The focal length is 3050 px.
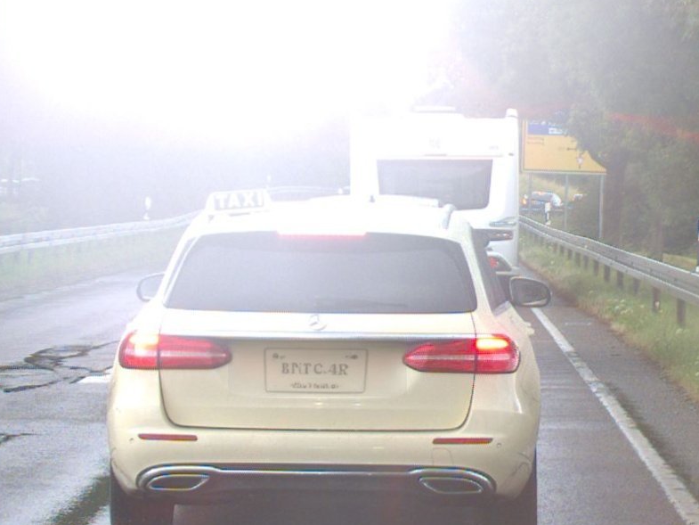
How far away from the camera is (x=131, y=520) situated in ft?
40.0

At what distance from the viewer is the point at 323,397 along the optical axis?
12159mm

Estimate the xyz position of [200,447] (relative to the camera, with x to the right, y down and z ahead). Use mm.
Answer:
(-590, 729, 12147)

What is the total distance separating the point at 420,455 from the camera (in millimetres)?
12101

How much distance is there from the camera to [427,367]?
1213 centimetres

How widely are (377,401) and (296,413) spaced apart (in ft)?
1.08

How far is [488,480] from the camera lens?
12.1 meters

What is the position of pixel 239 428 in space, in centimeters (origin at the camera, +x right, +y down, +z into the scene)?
(-44, 65, 1218)

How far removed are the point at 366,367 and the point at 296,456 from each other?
1.50 ft

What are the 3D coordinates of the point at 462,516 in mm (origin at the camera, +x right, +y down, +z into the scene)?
(455, 1016, 12280)

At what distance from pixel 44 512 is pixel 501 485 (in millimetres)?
3180

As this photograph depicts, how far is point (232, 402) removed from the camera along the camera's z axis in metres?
12.2

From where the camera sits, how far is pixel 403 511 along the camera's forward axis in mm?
12185

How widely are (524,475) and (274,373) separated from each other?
1081mm

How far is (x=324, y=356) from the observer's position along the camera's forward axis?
12.2 m

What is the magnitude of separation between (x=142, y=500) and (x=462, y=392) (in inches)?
62.6

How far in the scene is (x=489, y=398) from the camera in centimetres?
1217
